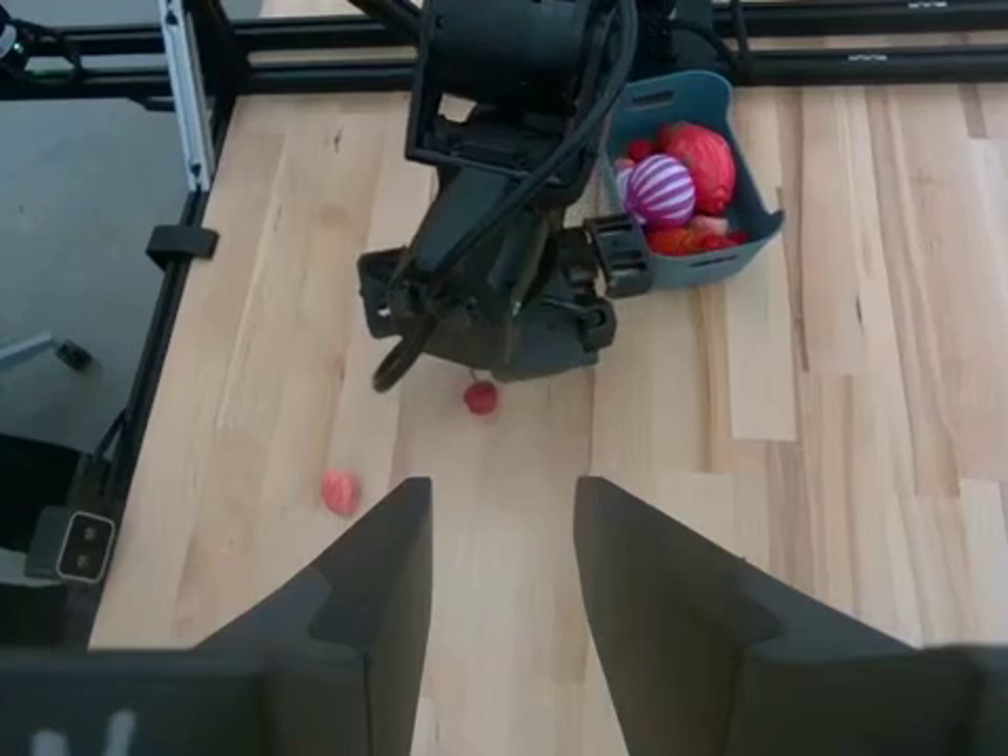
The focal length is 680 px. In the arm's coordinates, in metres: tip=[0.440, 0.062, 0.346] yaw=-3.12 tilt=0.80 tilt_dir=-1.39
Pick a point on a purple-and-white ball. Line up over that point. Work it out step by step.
Purple-and-white ball: at (660, 187)
Going straight down, the gripper lands at: (556, 641)
Gap right in the image ≈ 0.092 m
Gap up in the image ≈ 0.296 m
Image right, in the arm's axes = (cos(yaw), sin(yaw)) = (cos(-3.12), sin(-3.12)) = (-1.000, -0.022)
Image up, in the arm's axes = (-sin(yaw), cos(yaw)) = (0.022, -1.000)
Move = gap right × image right + gap up × image up = 0.092 × (-1.000, -0.022) + 0.296 × (0.022, -1.000) = (-0.085, -0.298) m
New position = tip + move = (0.440, 0.062) + (-0.085, -0.298) = (0.355, -0.236) m
Distance to move = √((-0.085)² + (-0.298)²) = 0.310 m
Lined up to begin with (within 0.02 m)? 0.310 ≥ 0.02, so no
